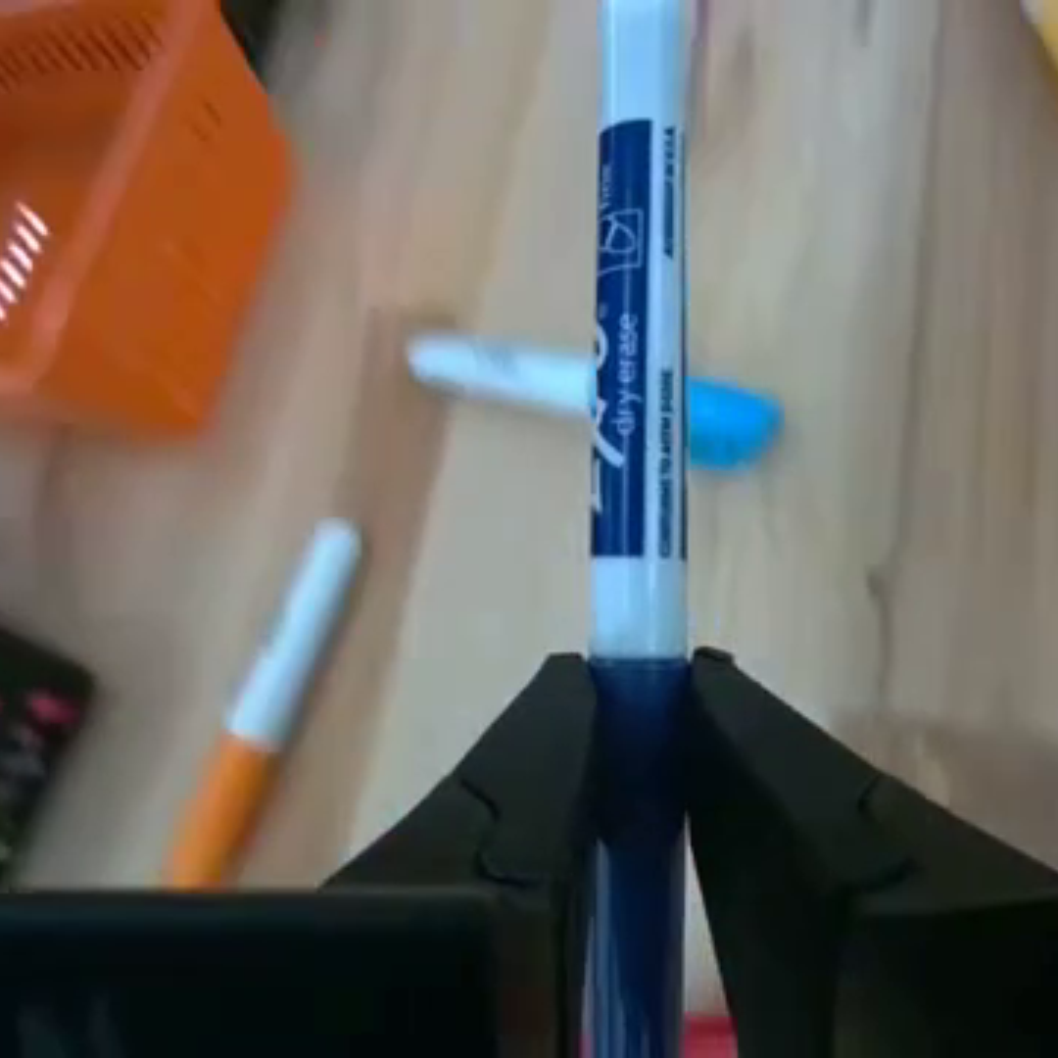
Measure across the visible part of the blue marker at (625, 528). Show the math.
Real size ≈ 1.0 cm
Opposite edges: (591, 528), (685, 529)
Apparent size = √((685 − 591)² + (529 − 528)²) = 94 px
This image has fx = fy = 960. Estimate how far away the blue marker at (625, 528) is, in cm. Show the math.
Distance = focal length × real size ÷ apparent size = 960 × 1.0 ÷ 94 = 10.2 cm
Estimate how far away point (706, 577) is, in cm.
18.2
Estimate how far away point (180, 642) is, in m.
0.228
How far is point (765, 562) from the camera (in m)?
0.179
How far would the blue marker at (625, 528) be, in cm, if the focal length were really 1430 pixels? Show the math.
Distance = focal length × real size ÷ apparent size = 1430 × 1.0 ÷ 94 = 15.2 cm
